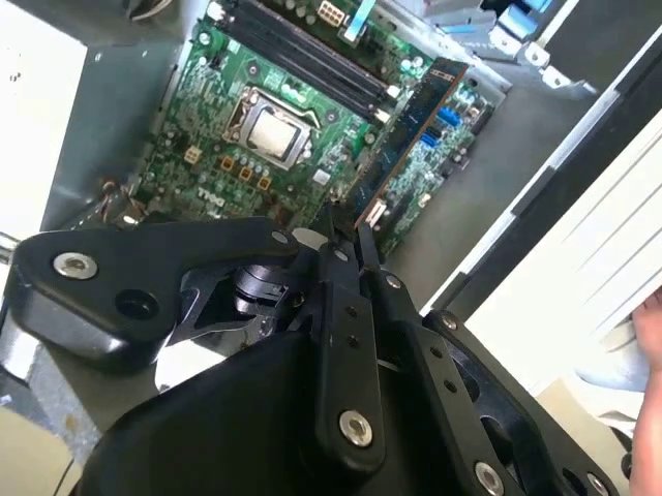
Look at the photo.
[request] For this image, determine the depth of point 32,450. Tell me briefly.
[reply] Maybe 183.0cm.
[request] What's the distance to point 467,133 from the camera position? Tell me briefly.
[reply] Roughly 36.1cm from the viewpoint.
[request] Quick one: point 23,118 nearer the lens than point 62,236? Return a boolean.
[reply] false
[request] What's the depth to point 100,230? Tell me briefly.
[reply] Point 100,230 sits about 7.9cm away.
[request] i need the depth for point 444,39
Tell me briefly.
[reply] The camera is 33.5cm from point 444,39.
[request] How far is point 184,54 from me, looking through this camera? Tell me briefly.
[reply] That's 33.7cm.
